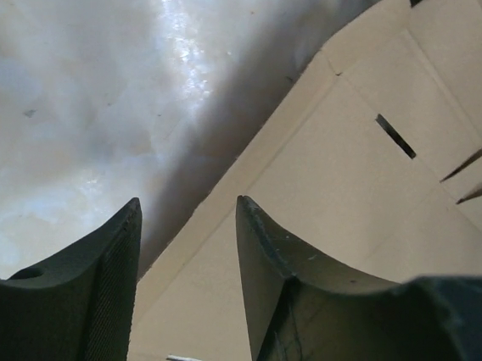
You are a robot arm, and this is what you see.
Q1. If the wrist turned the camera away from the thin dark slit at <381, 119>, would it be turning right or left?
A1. left

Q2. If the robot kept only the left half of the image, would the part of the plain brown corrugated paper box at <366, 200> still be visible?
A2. no

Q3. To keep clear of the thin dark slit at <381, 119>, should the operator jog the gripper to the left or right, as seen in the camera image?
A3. left

